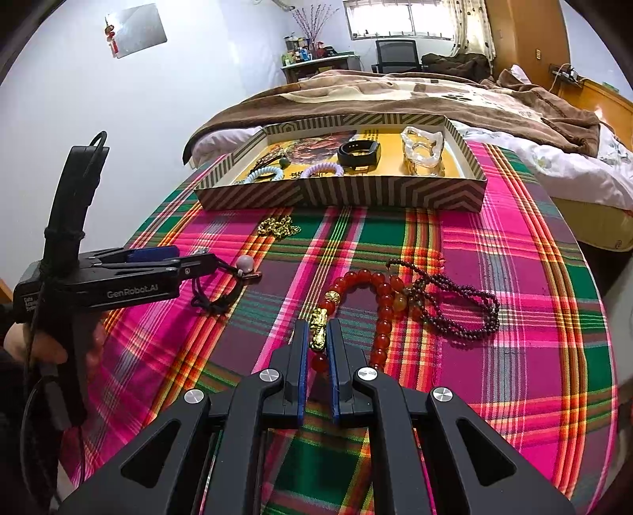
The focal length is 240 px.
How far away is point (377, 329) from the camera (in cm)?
14.0

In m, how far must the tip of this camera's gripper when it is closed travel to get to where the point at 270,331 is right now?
0.043

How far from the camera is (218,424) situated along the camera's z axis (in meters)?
0.063

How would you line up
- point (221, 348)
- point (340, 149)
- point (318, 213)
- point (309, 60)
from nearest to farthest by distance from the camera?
point (221, 348), point (318, 213), point (340, 149), point (309, 60)

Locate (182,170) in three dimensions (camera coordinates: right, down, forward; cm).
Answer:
(-86.2, -62.3, 133.2)

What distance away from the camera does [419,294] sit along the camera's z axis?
0.475ft

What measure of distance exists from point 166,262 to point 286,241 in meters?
0.107

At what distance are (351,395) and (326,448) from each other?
59mm

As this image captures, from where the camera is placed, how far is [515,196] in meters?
0.195

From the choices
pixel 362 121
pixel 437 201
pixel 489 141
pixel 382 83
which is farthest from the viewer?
pixel 382 83

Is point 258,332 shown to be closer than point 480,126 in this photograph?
Yes

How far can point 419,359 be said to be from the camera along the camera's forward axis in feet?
0.402

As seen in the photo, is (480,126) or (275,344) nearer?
(275,344)

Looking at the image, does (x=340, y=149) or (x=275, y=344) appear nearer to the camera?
(x=275, y=344)

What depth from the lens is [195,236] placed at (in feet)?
0.852

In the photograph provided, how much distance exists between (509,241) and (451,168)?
130mm

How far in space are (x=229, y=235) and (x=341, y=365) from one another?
19.9 cm

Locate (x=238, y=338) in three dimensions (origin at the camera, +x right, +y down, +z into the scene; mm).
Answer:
(-53, 50, 158)

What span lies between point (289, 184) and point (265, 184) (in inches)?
1.02

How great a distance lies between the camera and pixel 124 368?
0.500ft

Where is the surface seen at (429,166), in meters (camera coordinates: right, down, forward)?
(0.111, -0.097, 0.204)

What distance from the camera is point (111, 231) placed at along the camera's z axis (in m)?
0.962

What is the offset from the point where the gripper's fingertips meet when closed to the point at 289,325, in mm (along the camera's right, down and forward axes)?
(-18, 3, 28)

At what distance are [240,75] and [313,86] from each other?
3.714ft

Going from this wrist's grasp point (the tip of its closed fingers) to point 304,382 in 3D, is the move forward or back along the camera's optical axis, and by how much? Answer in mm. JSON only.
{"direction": "back", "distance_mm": 49}

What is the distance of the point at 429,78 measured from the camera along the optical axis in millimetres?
1226

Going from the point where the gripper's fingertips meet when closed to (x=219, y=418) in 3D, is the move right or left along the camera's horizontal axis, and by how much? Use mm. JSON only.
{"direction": "left", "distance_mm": 32}
